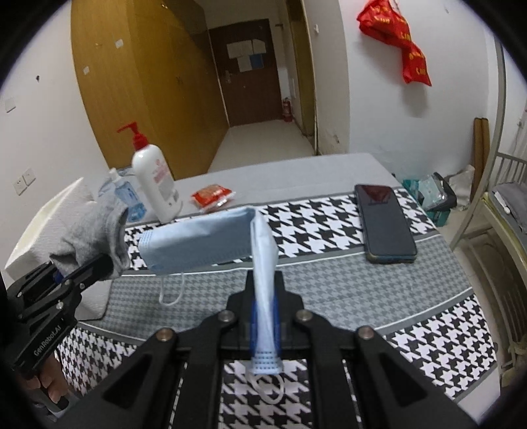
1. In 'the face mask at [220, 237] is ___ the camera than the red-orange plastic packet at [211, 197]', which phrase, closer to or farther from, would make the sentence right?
Closer to
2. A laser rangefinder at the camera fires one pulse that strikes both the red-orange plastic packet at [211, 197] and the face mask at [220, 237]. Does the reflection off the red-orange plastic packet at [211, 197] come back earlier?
No
